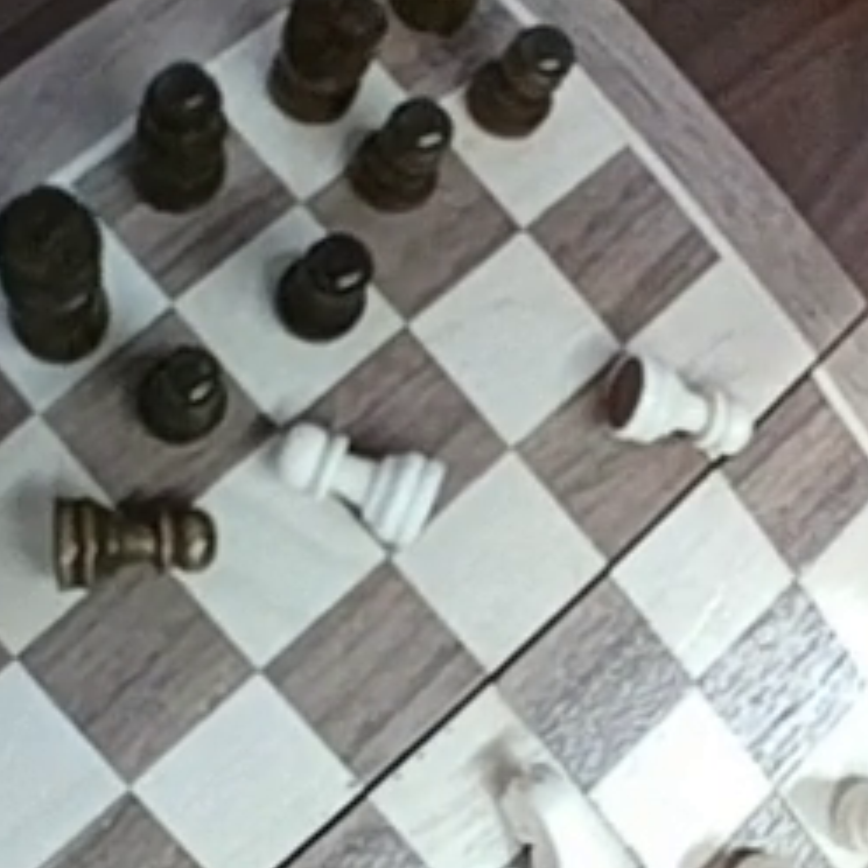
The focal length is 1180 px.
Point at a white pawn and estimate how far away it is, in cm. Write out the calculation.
Pixel: (393, 488)
Endpoints: (282, 438), (432, 513)
Apparent span = √((432 − 282)² + (513 − 438)²) = 168 px
True span ≈ 2.8 cm
Depth = focal length × true span ÷ apparent span = 1180 × 2.8 ÷ 168 = 19.7 cm
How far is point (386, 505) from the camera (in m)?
0.20
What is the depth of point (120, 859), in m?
0.20
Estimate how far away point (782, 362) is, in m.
0.23
